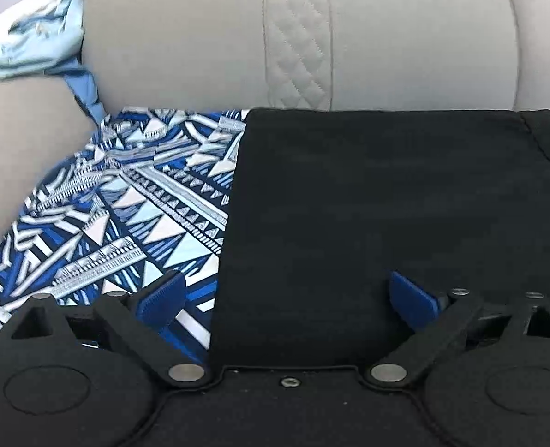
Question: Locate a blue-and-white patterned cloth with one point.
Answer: [116, 222]

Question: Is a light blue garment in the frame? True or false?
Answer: true

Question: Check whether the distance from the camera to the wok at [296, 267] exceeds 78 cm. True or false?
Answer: can't see any wok

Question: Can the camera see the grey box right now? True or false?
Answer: false

